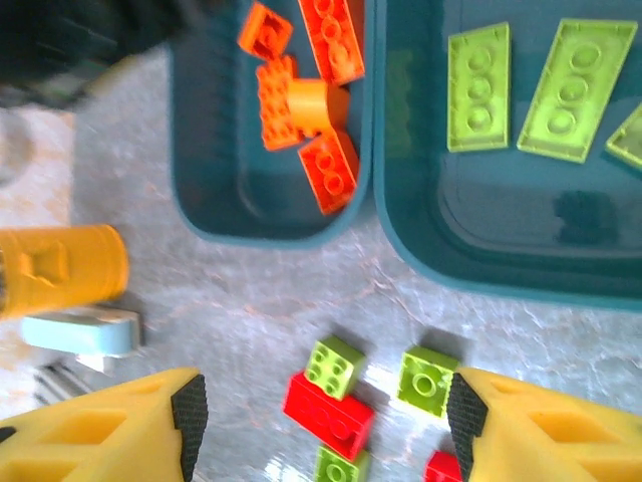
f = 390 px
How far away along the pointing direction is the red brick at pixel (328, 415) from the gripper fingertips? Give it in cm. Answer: The red brick at pixel (328, 415): 12.5 centimetres.
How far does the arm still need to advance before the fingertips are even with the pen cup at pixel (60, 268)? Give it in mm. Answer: Looks like 261 millimetres.
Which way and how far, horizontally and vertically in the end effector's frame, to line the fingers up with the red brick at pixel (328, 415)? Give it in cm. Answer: Move the gripper 0.2 centimetres to the right and 16.1 centimetres down.
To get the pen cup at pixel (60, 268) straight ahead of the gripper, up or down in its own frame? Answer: For pointing at the pen cup at pixel (60, 268), the required vertical shift in the tool frame is down.
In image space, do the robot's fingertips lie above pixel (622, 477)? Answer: Yes.
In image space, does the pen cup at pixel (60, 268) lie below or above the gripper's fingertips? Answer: In the picture, the pen cup at pixel (60, 268) is above the gripper's fingertips.
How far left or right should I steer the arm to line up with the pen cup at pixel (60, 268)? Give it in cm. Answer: Probably 26.0 centimetres to the left.
